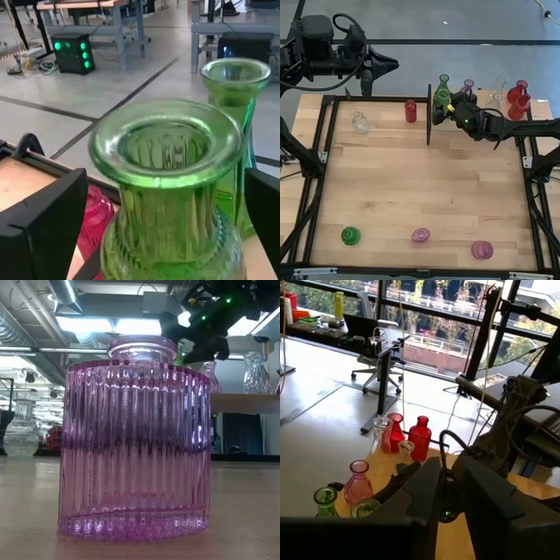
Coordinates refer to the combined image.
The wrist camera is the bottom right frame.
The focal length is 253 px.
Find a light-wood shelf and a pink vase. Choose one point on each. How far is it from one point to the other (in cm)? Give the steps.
Light-wood shelf: at (378, 466), depth ~ 63.8 cm
Pink vase: at (359, 484), depth ~ 50.5 cm
Gap across the image ~ 1.8 cm
Depth gap = 63.8 - 50.5 = 13.3 cm
Total distance = sqrt(gap across the image**2 + depth gap**2) = sqrt(1.8**2 + 13.3**2) = 13.4 cm
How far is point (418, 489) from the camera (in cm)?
7.3
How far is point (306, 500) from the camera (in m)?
1.648
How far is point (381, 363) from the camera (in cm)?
226.7
